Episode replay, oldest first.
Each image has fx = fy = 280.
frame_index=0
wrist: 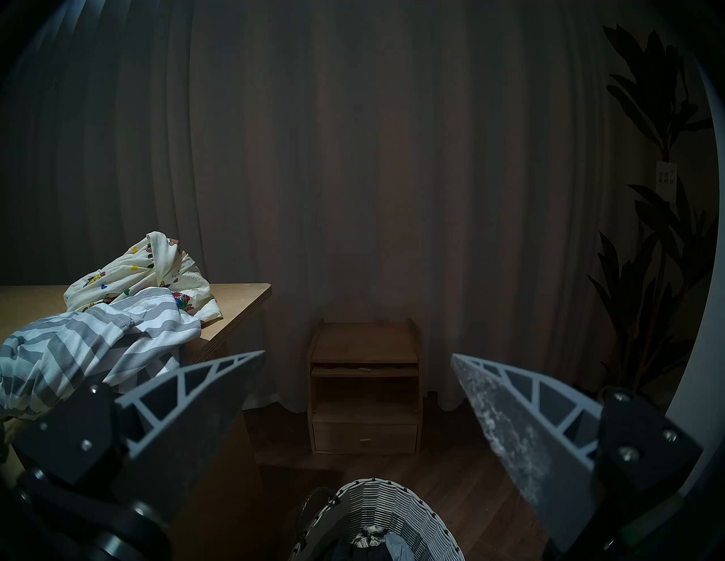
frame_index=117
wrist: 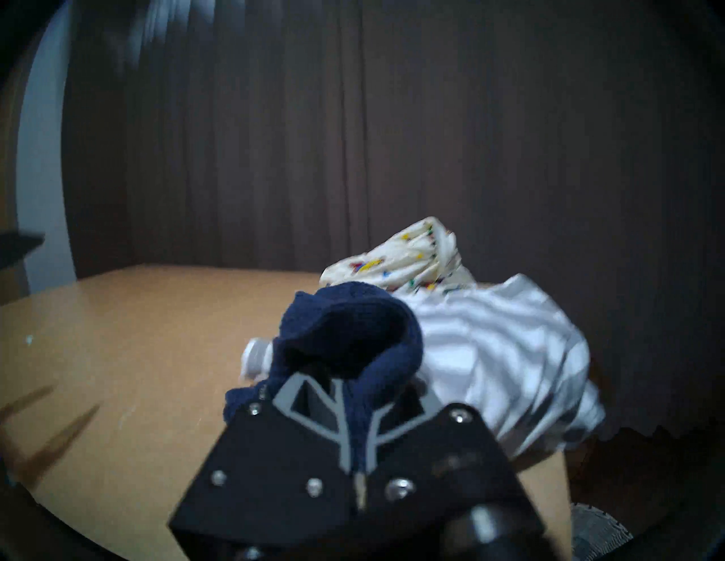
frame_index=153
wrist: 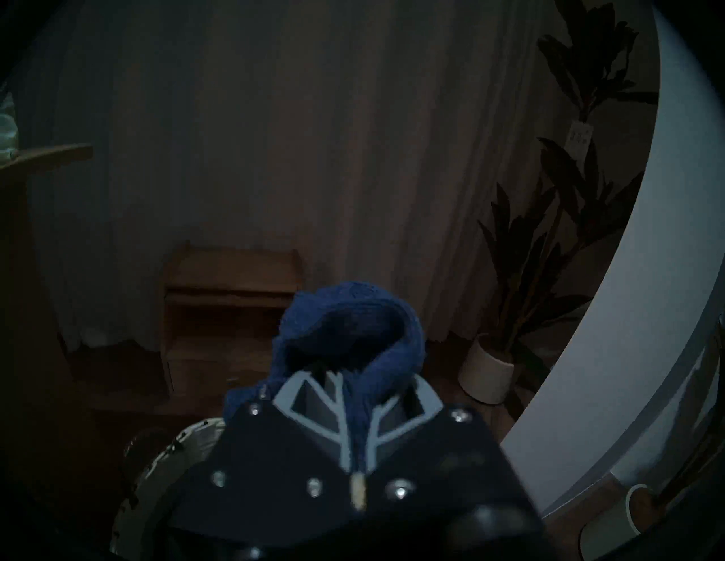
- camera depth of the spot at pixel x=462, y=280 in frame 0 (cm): 104.2
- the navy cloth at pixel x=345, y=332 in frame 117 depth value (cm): 10.4
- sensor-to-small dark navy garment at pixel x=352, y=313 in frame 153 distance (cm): 10.2
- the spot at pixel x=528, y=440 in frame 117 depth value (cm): 13.2
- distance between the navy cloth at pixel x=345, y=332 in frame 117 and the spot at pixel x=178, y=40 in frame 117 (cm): 205.2
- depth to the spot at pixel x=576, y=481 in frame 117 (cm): 72.5
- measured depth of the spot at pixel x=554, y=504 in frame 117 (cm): 11.3
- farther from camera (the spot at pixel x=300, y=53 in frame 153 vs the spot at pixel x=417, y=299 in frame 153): spot at pixel x=417, y=299 in frame 153
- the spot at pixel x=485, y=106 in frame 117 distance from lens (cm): 85.5
